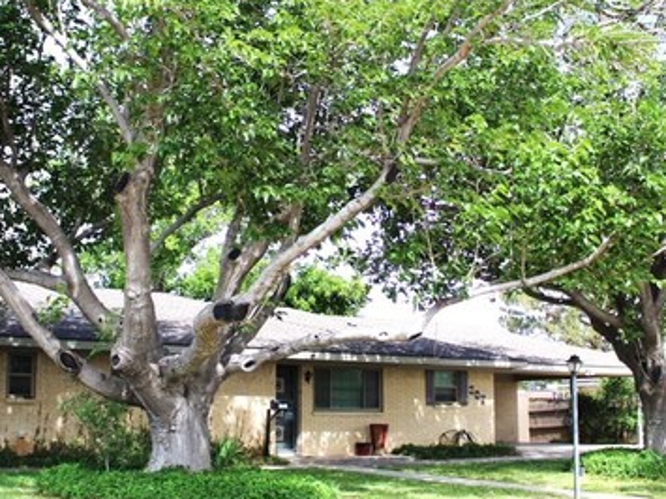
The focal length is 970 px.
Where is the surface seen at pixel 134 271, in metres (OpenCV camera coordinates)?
(-3.11, 0.34, 14.99)

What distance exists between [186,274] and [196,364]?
22.8 m

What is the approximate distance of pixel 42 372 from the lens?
20.7 metres

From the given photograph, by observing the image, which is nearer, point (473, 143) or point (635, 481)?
point (473, 143)

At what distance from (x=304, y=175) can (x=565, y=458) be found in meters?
14.3

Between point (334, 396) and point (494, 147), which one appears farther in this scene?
point (334, 396)

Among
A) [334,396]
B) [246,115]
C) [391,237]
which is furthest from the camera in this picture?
[334,396]

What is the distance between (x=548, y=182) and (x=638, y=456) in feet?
29.7

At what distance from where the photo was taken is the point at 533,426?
34799 mm

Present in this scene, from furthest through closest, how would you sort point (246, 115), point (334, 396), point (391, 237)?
point (334, 396), point (391, 237), point (246, 115)

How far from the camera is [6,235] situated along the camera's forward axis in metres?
17.7

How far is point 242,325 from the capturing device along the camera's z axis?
612 inches

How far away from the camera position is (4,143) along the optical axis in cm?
1638

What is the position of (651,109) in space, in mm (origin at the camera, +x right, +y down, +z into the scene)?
(4924, -2165, 15179)

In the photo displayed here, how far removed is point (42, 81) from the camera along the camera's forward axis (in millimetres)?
16085

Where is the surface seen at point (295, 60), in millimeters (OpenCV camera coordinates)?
(-532, -2662, 13592)

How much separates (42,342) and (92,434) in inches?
74.4

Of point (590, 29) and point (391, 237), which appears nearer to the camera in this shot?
point (590, 29)

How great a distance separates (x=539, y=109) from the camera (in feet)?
47.8

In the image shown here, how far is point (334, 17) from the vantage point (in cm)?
1192

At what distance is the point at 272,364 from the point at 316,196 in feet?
36.9

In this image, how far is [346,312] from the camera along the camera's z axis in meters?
37.5

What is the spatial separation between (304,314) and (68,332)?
10.3 m
